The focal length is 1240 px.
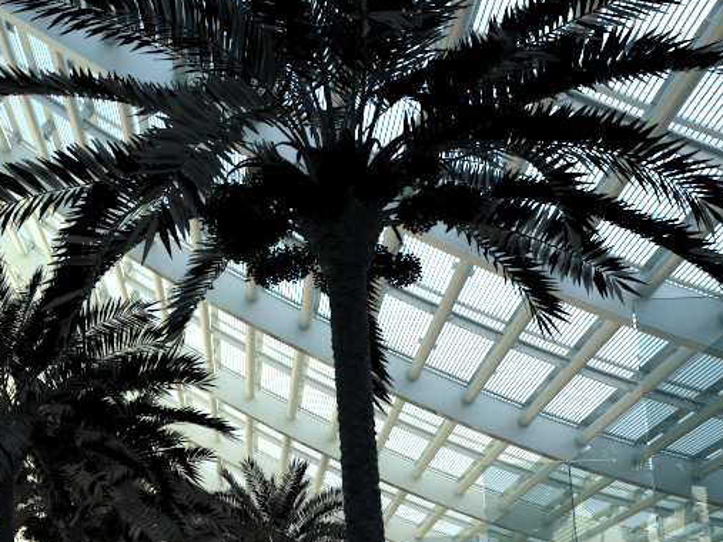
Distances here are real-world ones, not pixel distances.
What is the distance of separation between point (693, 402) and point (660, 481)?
31cm

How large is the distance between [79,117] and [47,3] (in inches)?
391

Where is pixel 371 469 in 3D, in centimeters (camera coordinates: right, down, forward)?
(7, 122, 761)

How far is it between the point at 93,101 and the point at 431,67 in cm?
1032

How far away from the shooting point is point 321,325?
2014 centimetres

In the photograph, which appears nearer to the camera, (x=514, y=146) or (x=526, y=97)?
(x=514, y=146)

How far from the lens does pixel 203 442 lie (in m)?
31.6

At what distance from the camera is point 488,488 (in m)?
7.09

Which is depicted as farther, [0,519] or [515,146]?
[0,519]

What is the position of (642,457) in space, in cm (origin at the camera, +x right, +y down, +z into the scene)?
(133, 88, 592)

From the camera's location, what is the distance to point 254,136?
569 inches

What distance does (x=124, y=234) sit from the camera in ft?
28.0

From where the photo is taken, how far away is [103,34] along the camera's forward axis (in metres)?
14.6

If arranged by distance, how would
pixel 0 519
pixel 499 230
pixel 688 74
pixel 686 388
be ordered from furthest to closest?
pixel 0 519 → pixel 688 74 → pixel 499 230 → pixel 686 388

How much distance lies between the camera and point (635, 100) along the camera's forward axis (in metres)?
11.6

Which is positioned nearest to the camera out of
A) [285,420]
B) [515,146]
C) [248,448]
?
[515,146]

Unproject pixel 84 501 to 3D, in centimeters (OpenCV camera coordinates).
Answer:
(-403, 332, 1767)

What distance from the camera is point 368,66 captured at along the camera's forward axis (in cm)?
782

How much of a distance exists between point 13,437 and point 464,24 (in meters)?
5.51

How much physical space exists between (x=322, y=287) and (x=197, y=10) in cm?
232

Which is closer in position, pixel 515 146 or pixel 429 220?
pixel 515 146

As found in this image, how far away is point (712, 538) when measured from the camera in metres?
4.22

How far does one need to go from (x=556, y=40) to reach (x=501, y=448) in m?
14.0
